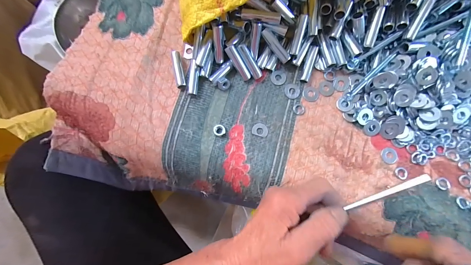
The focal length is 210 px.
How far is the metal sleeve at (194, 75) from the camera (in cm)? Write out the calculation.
Endpoints: (194, 59), (191, 94)
Actual size ≈ 4.1 cm
Size in the image = √((194 - 191)² + (94 - 59)²) = 35 px
Depth = focal length × actual size / size in the image = 210 × 4.1 / 35 = 24.6 cm
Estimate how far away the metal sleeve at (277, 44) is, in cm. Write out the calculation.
Endpoints: (263, 29), (287, 61)
Actual size ≈ 4.5 cm
Size in the image = √((287 - 263)² + (61 - 29)²) = 40 px
Depth = focal length × actual size / size in the image = 210 × 4.5 / 40 = 23.6 cm
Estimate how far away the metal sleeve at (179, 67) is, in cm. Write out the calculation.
Endpoints: (174, 50), (182, 87)
Actual size ≈ 4.4 cm
Size in the image = √((182 - 174)² + (87 - 50)²) = 38 px
Depth = focal length × actual size / size in the image = 210 × 4.4 / 38 = 24.3 cm
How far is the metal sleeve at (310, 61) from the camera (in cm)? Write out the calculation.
Endpoints: (315, 45), (302, 81)
Actual size ≈ 4.6 cm
Size in the image = √((315 - 302)² + (81 - 45)²) = 38 px
Depth = focal length × actual size / size in the image = 210 × 4.6 / 38 = 25.4 cm
